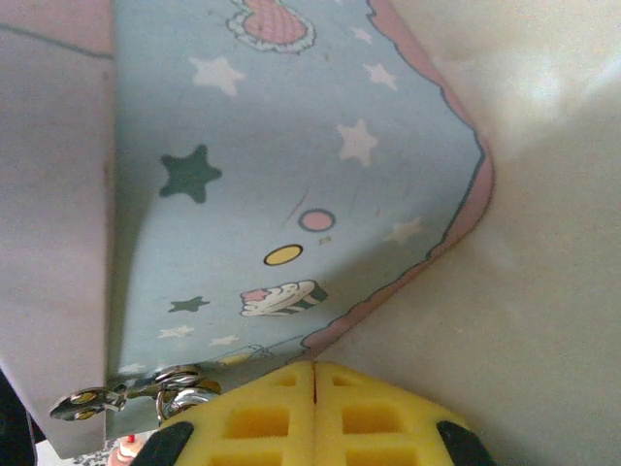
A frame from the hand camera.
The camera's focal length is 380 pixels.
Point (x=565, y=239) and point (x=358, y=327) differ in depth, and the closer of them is point (x=565, y=239).
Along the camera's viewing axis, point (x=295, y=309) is 7.9cm out.
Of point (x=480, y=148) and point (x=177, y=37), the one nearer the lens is point (x=177, y=37).
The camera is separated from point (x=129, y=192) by 4.0cm.
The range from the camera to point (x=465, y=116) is 6.8cm.
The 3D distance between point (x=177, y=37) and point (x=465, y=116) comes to 4.9cm.
